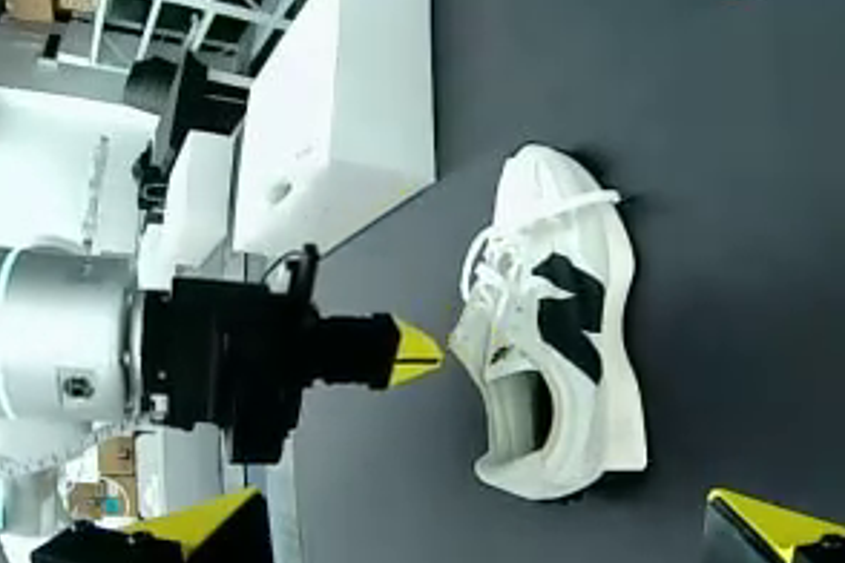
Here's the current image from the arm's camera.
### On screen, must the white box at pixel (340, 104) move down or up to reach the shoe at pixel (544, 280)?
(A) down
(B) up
A

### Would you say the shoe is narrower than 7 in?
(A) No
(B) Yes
B

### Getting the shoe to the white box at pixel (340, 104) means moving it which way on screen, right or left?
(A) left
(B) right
A

